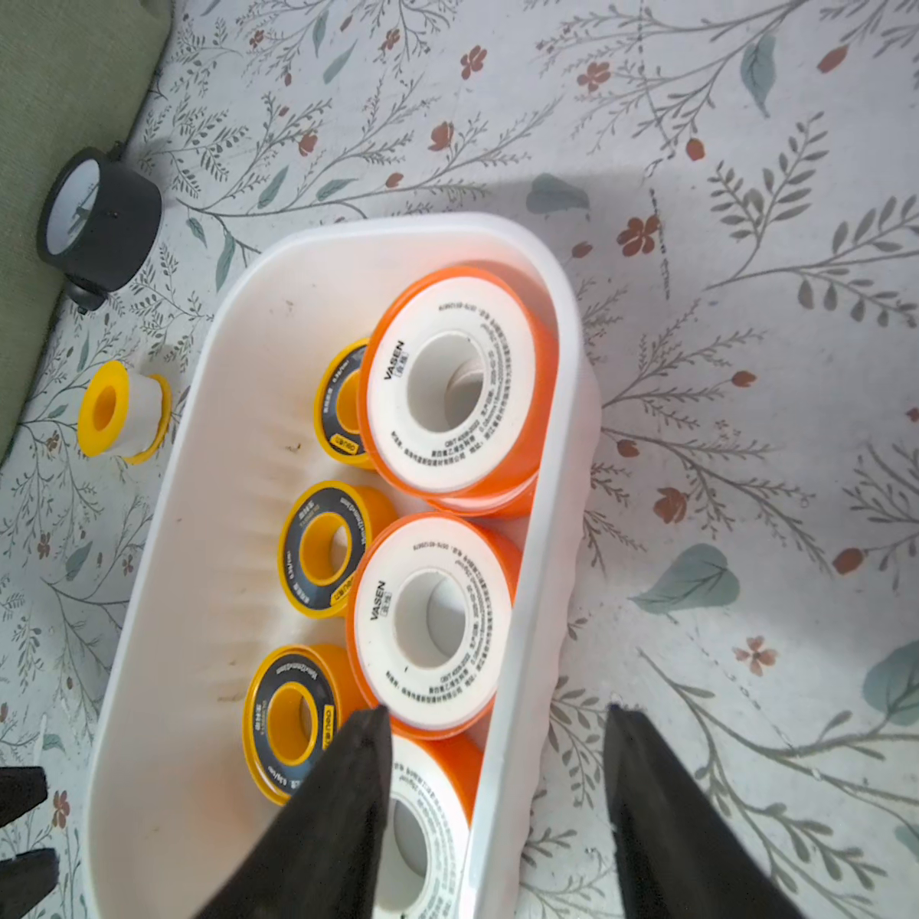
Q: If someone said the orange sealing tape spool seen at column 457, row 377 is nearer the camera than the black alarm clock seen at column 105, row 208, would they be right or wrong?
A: right
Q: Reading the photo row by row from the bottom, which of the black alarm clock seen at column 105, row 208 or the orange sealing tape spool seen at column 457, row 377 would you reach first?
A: the orange sealing tape spool
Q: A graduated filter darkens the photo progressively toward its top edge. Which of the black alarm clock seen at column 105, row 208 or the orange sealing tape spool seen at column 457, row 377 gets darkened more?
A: the black alarm clock
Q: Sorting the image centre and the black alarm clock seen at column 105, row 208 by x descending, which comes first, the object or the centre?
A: the centre
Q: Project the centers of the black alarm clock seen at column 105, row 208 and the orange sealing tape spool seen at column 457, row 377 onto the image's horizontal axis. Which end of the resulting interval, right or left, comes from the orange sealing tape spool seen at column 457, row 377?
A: right
